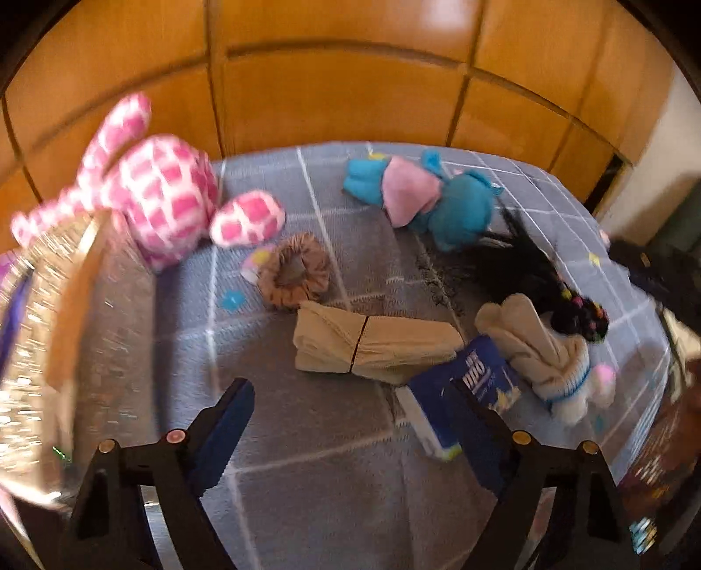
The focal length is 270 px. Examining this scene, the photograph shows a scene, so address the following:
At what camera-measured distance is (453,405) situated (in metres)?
0.098

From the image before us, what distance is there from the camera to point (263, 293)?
196mm

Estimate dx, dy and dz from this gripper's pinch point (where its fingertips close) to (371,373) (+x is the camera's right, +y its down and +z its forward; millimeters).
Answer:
(15, 7, 33)

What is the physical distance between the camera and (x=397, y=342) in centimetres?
16.2

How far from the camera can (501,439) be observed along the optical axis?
66mm

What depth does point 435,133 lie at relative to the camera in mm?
396

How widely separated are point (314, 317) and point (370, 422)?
76mm

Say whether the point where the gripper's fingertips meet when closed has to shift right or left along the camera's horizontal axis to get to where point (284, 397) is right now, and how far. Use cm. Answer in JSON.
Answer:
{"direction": "left", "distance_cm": 4.0}

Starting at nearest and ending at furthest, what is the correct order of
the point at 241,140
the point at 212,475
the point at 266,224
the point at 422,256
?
the point at 212,475 < the point at 266,224 < the point at 422,256 < the point at 241,140

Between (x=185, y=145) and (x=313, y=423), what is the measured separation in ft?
0.727

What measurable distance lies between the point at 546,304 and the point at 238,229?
10.15 inches

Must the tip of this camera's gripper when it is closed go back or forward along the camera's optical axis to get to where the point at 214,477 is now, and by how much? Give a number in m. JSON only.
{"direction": "back", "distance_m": 0.066}

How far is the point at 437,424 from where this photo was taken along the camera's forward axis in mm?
132

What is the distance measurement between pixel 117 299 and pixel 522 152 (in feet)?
2.408

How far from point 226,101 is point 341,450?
418 mm

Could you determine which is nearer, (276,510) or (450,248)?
(276,510)

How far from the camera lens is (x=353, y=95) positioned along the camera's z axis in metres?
0.310

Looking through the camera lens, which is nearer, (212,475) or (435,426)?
(212,475)

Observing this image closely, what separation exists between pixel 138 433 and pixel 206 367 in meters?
0.070

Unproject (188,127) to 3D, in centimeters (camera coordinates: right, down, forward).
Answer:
(-22.6, -25.2, 26.9)

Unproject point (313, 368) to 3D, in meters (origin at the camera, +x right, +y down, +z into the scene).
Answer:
(-0.022, 0.040, 0.167)

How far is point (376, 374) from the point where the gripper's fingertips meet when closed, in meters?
0.040

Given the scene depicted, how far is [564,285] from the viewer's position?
0.579 feet

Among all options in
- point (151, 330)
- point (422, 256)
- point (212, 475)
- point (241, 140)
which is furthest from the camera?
point (241, 140)

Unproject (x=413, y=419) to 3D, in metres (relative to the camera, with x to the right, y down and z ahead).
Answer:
(0.039, 0.068, 0.147)

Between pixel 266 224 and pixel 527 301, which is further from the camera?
pixel 266 224

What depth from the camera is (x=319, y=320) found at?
0.556 ft
